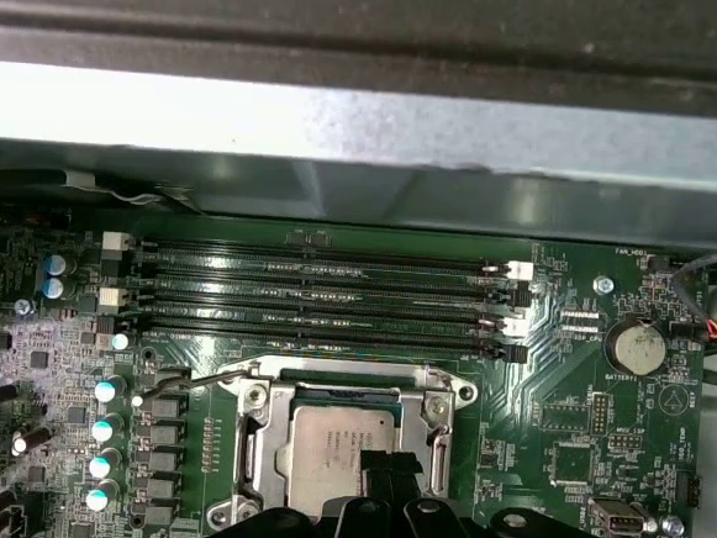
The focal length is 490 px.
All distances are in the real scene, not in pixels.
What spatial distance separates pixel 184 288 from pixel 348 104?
6.35 inches

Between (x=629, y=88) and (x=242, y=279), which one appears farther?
(x=242, y=279)

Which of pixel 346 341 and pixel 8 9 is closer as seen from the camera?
pixel 8 9

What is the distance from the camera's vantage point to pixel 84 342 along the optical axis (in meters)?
0.189

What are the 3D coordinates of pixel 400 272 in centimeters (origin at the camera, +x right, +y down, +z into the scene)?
(1.6, 0.1, 19.2)

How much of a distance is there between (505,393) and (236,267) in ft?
0.385

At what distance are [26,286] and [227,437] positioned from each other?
0.326ft

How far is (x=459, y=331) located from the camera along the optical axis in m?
0.192

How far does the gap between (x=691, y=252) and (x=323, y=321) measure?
14.8cm

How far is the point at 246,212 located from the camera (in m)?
0.187

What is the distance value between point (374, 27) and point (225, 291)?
159 millimetres

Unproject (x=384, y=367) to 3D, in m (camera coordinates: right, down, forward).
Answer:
(0.010, 0.038, 0.192)

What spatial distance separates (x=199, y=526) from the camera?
19.1 cm

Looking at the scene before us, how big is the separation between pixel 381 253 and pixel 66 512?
161 millimetres

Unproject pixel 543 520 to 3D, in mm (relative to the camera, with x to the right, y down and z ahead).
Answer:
(40, 55, 107)

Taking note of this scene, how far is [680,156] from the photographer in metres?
0.046

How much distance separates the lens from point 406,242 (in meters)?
0.192

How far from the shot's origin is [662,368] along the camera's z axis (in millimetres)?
197

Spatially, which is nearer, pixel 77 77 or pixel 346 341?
pixel 77 77

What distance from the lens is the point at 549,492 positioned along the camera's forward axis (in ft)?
0.642

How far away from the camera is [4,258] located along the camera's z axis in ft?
0.620
